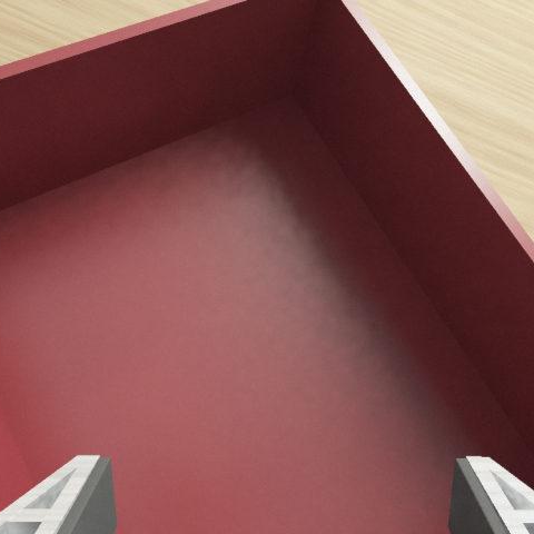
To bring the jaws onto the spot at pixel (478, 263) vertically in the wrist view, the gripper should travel 1 cm up.
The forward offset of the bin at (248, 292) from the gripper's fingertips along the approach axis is 15 cm.
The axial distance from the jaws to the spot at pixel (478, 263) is 12 cm.
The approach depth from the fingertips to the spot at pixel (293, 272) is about 16 cm.
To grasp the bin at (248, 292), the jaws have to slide left.
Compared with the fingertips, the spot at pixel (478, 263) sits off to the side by 8 cm to the right.
